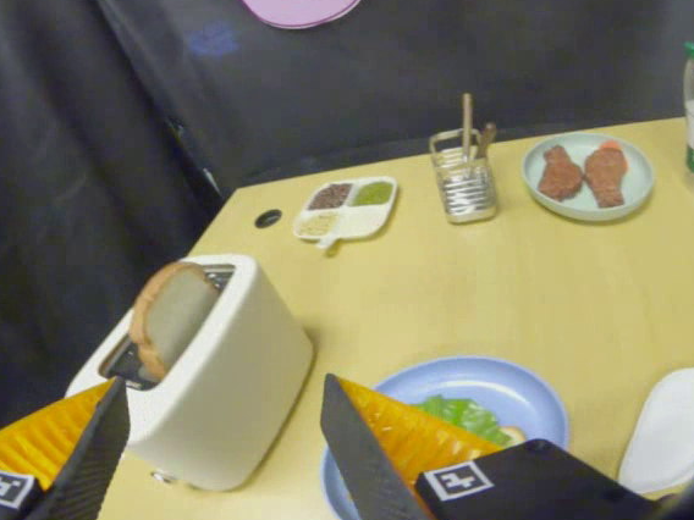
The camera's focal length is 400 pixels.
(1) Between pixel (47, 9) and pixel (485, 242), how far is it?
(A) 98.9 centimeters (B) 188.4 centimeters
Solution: (A) 98.9 centimeters
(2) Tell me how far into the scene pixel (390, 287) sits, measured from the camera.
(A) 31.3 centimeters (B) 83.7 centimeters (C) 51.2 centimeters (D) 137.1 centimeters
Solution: (C) 51.2 centimeters
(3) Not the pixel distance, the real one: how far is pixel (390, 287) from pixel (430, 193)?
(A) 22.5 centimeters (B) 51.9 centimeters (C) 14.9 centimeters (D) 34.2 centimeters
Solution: (A) 22.5 centimeters
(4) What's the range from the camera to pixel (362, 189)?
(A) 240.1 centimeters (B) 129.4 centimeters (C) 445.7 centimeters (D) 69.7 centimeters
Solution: (D) 69.7 centimeters
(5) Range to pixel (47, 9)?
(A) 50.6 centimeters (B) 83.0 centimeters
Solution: (A) 50.6 centimeters
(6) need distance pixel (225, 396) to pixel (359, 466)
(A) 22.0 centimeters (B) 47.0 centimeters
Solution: (A) 22.0 centimeters
